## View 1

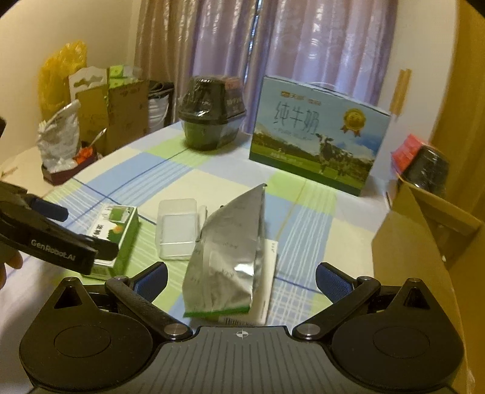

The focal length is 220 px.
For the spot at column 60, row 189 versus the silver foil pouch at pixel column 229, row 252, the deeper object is the spot at column 60, row 189.
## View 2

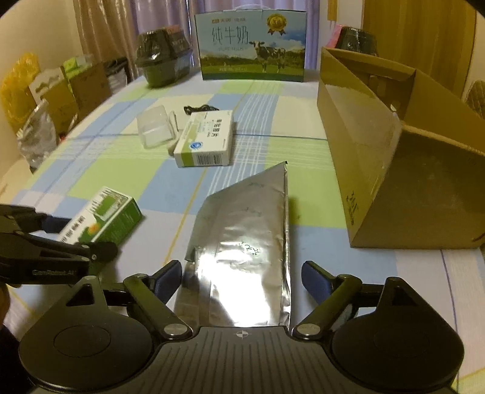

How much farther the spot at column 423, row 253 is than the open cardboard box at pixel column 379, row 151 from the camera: 1.7 inches.
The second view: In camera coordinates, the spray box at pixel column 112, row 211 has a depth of 8.1 inches.
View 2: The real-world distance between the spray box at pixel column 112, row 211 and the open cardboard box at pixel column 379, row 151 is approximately 9.6 inches.
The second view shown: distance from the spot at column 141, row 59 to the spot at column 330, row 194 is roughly 22.2 inches
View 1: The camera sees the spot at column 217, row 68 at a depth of 50.6 inches.
